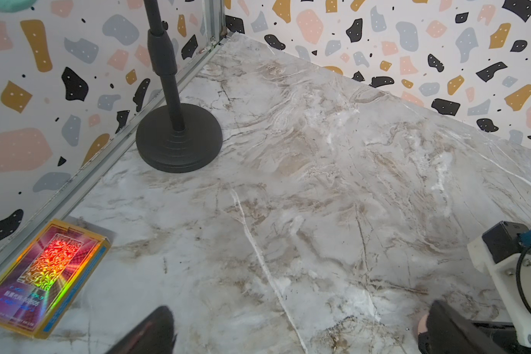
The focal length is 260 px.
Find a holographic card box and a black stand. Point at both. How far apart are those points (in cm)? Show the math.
Holographic card box: at (24, 304), depth ≈ 23.2 cm
Black stand: at (177, 133), depth ≈ 36.3 cm
Gap in the image plane ≈ 17.9 cm
Depth gap = 36.3 − 23.2 = 13.1 cm
Distance = √(gap in the image plane² + depth gap²) = √(17.9² + 13.1²) = 22.2 cm
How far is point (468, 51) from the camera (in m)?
0.486
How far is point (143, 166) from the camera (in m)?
0.346
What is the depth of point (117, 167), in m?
0.337
